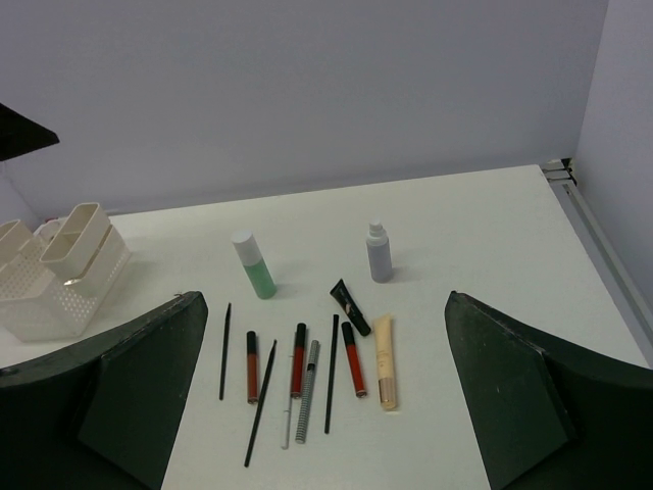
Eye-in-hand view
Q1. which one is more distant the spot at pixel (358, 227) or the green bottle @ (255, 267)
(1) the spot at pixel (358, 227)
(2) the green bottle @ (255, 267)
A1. 1

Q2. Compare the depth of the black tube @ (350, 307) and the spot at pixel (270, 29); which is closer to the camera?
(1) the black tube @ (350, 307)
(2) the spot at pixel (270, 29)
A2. 1

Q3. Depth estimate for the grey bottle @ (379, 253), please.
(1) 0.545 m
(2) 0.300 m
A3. 1

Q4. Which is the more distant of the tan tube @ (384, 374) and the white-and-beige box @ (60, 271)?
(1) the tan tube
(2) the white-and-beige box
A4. 2

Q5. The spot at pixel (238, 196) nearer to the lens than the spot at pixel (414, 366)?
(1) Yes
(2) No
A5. 2

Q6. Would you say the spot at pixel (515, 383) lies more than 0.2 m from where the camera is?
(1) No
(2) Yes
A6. 1

